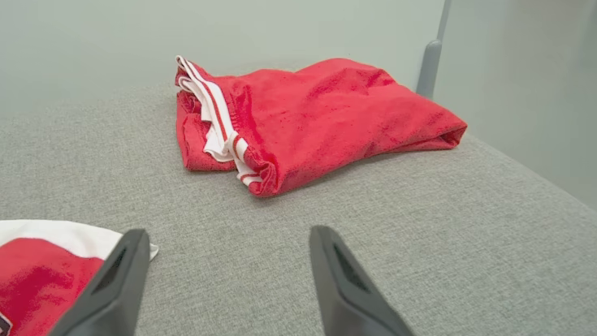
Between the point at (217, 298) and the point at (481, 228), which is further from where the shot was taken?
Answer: The point at (481, 228) is farther.
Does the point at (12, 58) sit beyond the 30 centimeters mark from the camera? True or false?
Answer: True
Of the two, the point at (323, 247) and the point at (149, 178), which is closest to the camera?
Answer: Closer: the point at (323, 247)
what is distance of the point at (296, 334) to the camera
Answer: Close to 19.7 centimeters.
